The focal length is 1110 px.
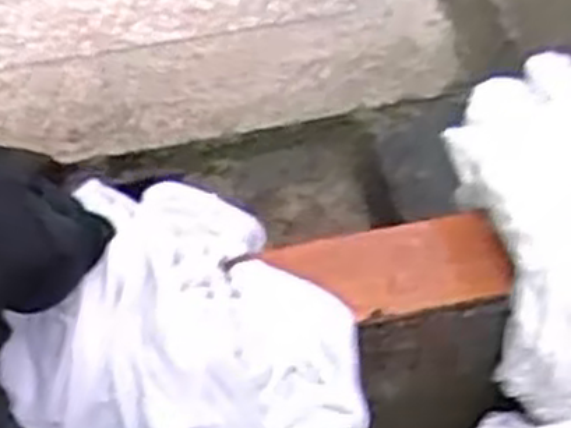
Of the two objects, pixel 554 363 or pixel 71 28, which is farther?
pixel 71 28

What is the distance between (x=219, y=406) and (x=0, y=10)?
3.654ft

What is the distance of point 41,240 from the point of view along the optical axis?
1.535 feet

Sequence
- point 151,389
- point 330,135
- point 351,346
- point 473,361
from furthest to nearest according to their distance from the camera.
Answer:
1. point 330,135
2. point 473,361
3. point 351,346
4. point 151,389

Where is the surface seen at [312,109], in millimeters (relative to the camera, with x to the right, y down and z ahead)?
(35, -140, 1493)

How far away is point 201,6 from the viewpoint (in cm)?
153.7

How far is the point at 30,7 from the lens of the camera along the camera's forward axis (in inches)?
59.25

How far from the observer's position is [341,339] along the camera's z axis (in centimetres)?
55.9

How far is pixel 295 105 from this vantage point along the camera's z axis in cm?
149.3

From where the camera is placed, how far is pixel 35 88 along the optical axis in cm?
145.2

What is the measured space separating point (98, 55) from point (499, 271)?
983 millimetres

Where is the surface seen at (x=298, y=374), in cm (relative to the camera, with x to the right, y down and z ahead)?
(0.6, 8.0, 55.1)

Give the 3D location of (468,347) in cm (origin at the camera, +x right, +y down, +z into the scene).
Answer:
(10.3, 7.5, 62.4)

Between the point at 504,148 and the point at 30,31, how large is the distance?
1.000 metres

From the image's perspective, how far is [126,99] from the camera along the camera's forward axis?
1435 mm

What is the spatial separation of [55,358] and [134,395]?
50 millimetres

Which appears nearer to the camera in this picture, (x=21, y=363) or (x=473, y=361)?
(x=21, y=363)

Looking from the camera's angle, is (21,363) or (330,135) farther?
(330,135)

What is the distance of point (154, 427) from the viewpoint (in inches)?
19.39

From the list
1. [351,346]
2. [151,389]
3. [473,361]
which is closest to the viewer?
[151,389]

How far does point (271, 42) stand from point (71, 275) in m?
1.110

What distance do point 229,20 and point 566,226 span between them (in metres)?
1.027

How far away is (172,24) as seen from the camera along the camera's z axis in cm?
151.6
